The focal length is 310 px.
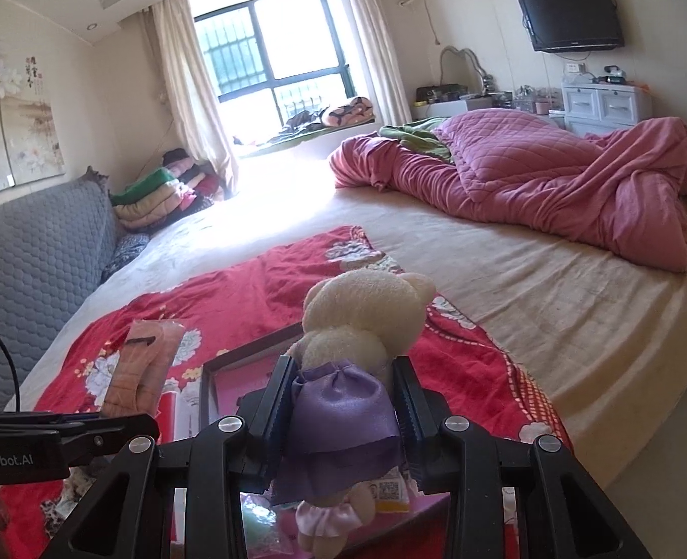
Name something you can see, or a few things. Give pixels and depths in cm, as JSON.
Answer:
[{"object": "cream teddy bear", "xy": [368, 312], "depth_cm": 12.1}]

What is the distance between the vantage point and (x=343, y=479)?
0.085m

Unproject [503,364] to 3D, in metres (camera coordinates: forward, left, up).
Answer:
(0.295, -0.172, -0.090)

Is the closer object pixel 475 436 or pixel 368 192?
pixel 475 436

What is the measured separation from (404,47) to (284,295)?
11.044ft

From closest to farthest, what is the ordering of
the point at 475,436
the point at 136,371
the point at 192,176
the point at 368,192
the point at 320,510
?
1. the point at 475,436
2. the point at 136,371
3. the point at 320,510
4. the point at 368,192
5. the point at 192,176

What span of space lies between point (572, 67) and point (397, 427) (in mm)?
2539

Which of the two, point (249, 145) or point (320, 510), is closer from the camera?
point (320, 510)

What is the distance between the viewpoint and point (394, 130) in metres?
1.121

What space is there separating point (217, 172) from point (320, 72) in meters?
1.921

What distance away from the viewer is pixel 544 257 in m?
0.457

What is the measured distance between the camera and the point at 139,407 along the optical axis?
13.5 cm

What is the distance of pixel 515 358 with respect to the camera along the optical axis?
1.000 ft

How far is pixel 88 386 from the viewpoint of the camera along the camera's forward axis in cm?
47.2

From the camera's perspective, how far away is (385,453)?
82 millimetres

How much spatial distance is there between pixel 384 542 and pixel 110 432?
211mm

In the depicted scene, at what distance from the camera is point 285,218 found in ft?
3.470

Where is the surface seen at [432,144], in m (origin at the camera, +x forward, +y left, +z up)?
(0.997, -0.313, 0.477)
